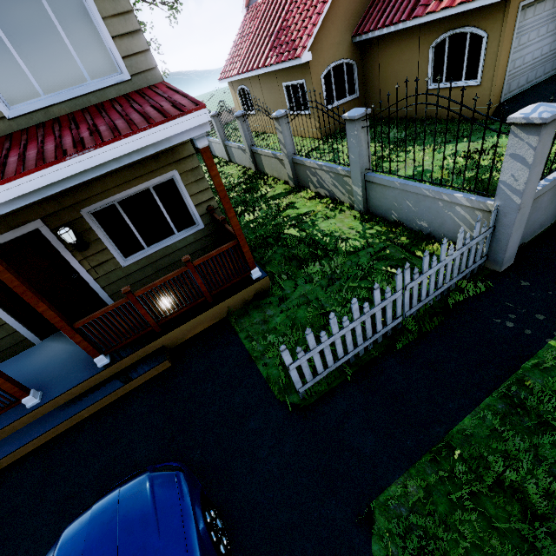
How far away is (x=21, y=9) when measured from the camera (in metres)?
3.98

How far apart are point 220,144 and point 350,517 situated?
16071 millimetres

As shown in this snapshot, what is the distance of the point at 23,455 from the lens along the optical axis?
14.6ft

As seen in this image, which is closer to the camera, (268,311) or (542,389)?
(542,389)

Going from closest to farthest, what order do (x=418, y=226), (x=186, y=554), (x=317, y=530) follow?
(x=186, y=554)
(x=317, y=530)
(x=418, y=226)

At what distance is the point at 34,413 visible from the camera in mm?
4641

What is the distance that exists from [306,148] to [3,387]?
1287 centimetres

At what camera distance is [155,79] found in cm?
500

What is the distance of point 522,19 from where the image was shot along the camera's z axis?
8.52 m

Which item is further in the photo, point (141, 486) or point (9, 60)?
point (9, 60)

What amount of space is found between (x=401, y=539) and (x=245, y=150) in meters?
13.0

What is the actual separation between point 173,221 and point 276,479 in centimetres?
530

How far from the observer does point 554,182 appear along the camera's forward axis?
4.55 meters

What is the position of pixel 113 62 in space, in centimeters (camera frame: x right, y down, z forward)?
(-277, -362, 468)

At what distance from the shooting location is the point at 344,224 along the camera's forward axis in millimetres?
7102

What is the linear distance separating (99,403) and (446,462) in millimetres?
5135

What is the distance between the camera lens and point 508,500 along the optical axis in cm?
273

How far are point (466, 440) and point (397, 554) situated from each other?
4.53 ft

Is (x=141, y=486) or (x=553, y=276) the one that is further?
(x=553, y=276)

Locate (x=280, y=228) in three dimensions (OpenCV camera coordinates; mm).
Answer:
(59, -1357, 7555)

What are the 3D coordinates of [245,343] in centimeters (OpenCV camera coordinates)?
(-59, 118, 502)

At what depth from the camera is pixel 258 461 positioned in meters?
3.56

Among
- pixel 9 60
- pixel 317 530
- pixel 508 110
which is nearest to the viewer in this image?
pixel 317 530
